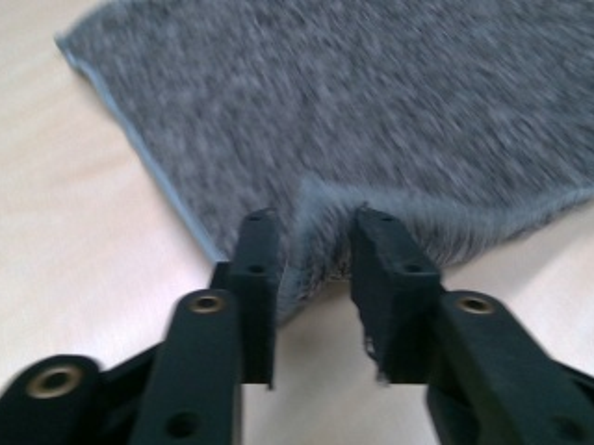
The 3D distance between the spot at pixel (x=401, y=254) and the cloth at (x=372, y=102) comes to 0.134 meters.
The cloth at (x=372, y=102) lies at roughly 0.200 meters from the camera.
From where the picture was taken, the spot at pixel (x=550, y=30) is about 0.233 meters away.
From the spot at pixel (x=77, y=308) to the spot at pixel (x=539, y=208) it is 0.180 meters.
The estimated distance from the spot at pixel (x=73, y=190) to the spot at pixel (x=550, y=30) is 0.268 meters.
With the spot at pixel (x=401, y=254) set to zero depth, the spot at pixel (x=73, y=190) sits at 0.092 meters.
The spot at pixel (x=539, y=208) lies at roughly 0.161 meters from the camera.
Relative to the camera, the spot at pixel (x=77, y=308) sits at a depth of 0.143 meters.
